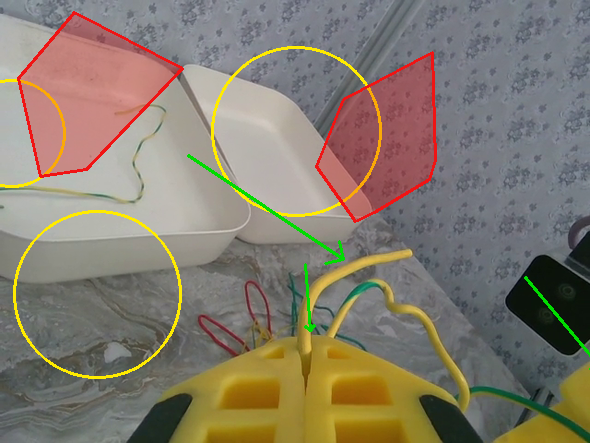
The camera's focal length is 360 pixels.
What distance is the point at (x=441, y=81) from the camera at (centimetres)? The distance between the lens and the point at (x=441, y=81) is 75 cm.
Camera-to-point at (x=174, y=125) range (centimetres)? The point at (x=174, y=125) is at a depth of 54 cm.
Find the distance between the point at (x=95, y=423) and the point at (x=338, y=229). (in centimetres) Measured point to point, the point at (x=95, y=423) and the point at (x=338, y=229) are 39 cm apart.
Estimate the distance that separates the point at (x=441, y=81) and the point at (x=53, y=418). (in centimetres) The segment joining the point at (x=441, y=81) and the point at (x=53, y=418) has a length of 81 cm.
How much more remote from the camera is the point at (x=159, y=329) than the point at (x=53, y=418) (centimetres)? Seen from the camera, the point at (x=159, y=329) lies further off than the point at (x=53, y=418) by about 9 cm.
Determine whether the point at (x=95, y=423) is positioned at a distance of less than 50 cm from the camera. yes
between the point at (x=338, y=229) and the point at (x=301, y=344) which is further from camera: As for the point at (x=338, y=229) and the point at (x=301, y=344), the farther away is the point at (x=338, y=229).
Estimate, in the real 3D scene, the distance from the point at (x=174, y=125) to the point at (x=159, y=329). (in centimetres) The 3D distance between the point at (x=174, y=125) and the point at (x=159, y=329) comes to 32 cm.
